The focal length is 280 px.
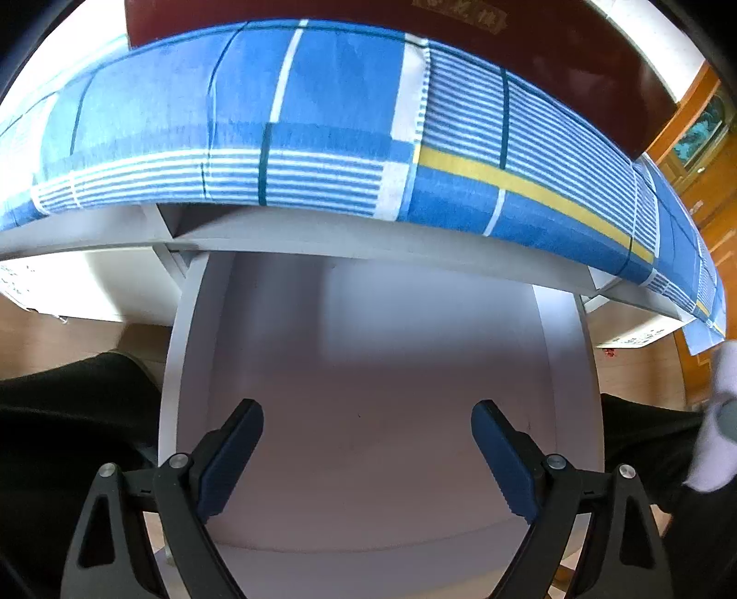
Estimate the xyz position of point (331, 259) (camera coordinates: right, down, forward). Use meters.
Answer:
(-0.038, -0.075, 0.328)

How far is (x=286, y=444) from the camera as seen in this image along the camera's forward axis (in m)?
0.24

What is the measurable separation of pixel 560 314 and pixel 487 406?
12.79 inches

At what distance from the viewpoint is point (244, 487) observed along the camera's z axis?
0.22 m

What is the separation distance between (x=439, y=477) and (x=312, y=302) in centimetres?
23.1

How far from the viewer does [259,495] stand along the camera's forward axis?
0.728 ft

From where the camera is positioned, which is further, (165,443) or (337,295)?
(337,295)

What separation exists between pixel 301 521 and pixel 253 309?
0.721 ft

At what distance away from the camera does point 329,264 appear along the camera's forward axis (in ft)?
1.07

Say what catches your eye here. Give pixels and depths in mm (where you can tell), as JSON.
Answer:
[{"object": "plaid cloth", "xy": [332, 92]}, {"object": "bare drawer floor", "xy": [368, 346], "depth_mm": 298}]

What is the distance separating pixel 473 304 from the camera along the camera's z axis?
34.7cm

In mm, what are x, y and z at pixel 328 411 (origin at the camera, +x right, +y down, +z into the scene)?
(-34, 84, 265)

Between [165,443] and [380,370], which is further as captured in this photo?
[380,370]

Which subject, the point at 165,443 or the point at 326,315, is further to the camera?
the point at 326,315

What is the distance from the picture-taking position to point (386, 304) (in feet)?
1.05

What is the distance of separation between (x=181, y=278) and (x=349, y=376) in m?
0.20

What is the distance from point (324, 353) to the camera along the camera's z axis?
28.5 cm

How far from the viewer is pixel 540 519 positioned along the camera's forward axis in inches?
1.79
